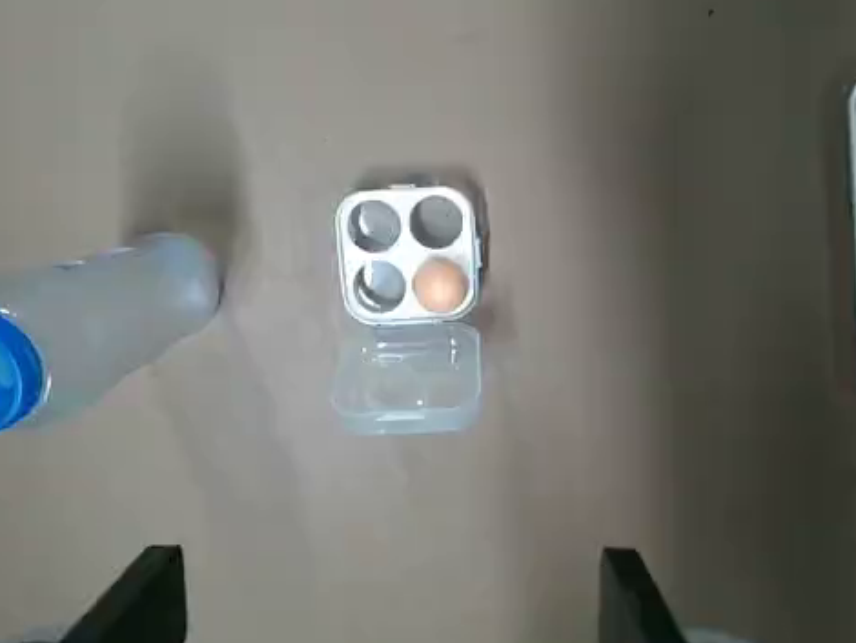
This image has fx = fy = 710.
Input: How much farther forward along the gripper's pointing direction is the egg box seen at (408, 259) than the fingertips? No need to be exact.
Output: 393 mm
Input: From what the wrist cam shows, up or down to be dead-on the egg box seen at (408, 259)?
Output: Up
